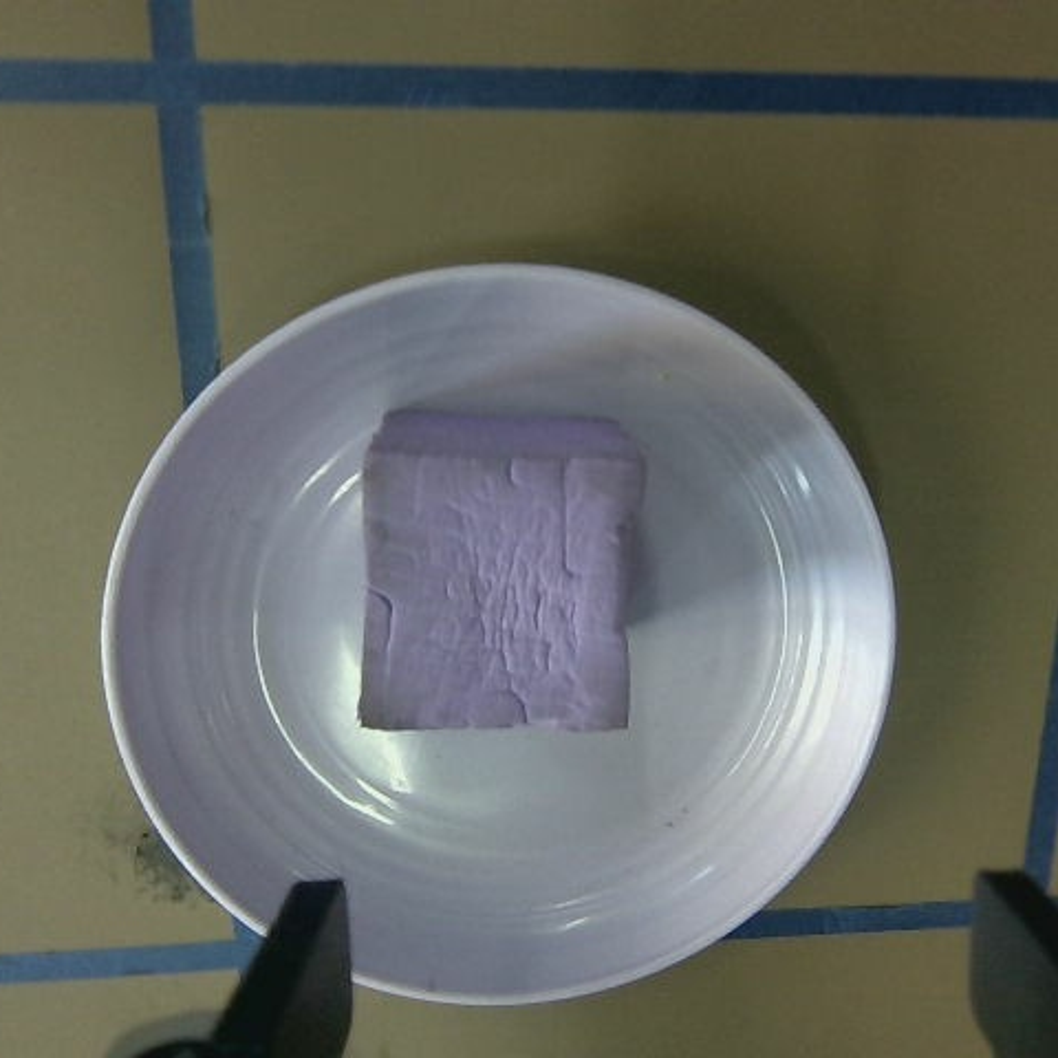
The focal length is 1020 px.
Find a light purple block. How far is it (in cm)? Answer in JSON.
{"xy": [503, 574], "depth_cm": 23.6}
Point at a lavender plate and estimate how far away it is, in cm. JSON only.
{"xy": [741, 816], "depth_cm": 29.2}
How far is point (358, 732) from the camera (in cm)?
28.3
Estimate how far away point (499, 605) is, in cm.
23.7
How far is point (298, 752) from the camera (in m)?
0.281
